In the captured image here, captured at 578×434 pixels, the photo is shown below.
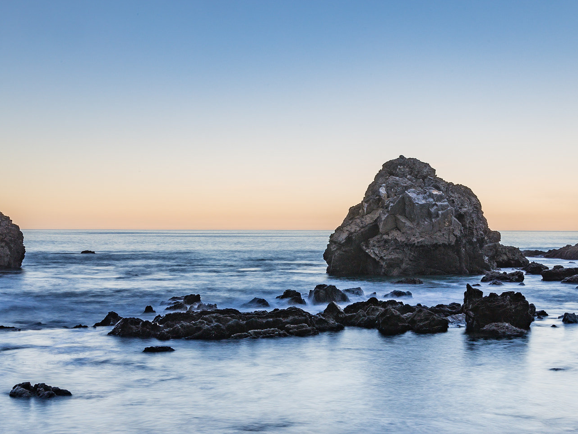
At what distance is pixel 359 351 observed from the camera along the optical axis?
17243 millimetres

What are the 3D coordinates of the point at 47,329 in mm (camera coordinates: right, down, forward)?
(-9310, 4376, 22279)

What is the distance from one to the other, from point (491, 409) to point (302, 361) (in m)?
6.41

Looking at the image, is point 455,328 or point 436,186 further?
point 436,186

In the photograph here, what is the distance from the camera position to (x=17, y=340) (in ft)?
63.8

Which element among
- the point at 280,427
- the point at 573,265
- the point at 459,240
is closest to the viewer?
the point at 280,427

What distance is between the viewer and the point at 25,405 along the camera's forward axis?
37.6ft

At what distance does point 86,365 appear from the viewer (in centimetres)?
1546

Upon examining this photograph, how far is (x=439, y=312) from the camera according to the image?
2270 centimetres

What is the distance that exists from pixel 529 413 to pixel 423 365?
4937 millimetres

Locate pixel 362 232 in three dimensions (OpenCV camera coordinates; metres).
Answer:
(5.67, 1.22, 43.36)

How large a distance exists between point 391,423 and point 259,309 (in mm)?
17773

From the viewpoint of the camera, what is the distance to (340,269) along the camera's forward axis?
44844mm

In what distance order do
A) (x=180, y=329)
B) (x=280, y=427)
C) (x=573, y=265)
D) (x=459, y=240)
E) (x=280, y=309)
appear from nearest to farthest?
(x=280, y=427)
(x=180, y=329)
(x=280, y=309)
(x=459, y=240)
(x=573, y=265)

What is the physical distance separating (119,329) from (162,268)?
38.0 metres

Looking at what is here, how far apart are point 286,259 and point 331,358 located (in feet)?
176

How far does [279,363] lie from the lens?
15.7m

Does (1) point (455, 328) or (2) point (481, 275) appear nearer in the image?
(1) point (455, 328)

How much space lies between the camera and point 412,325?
20284 mm

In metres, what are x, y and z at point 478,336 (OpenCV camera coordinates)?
(6.58, 4.15, 19.08)

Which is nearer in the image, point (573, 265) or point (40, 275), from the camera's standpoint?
point (40, 275)

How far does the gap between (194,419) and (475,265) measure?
3717 centimetres

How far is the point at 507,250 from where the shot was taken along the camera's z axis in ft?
161
